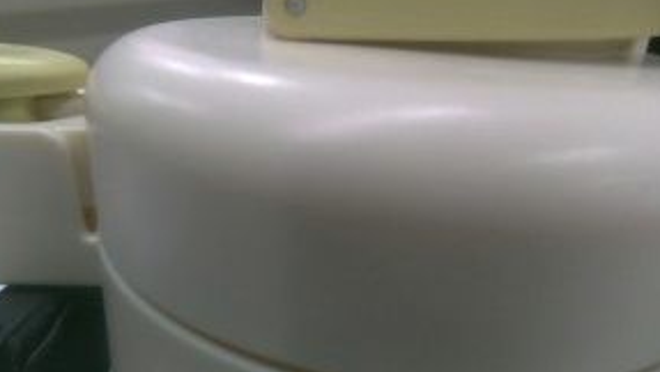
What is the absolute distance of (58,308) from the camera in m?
0.066

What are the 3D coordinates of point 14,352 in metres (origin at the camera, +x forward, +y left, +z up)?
(0.057, 0.038, -0.020)

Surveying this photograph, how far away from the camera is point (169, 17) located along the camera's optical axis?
1.376 metres

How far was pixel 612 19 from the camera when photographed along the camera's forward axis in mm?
54

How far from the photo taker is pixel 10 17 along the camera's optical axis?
3.857 ft

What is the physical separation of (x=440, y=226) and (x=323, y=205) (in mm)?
10

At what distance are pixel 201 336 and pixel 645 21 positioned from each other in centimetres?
5.8

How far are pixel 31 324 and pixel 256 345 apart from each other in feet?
0.106

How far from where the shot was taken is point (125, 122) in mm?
51

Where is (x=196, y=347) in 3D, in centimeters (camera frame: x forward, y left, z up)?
(5.3, 1.5, -1.8)

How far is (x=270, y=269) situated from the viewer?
4.6cm

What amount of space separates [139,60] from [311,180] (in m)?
0.026

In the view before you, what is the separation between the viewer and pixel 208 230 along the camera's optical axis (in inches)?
1.85

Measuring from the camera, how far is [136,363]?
0.199 ft

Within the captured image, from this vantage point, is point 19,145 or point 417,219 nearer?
point 417,219

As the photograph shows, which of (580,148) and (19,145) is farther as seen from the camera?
(19,145)

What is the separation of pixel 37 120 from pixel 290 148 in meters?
0.045

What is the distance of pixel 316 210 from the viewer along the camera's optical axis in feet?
0.141

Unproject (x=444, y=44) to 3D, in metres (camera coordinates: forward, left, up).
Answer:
(0.059, -0.013, 0.016)
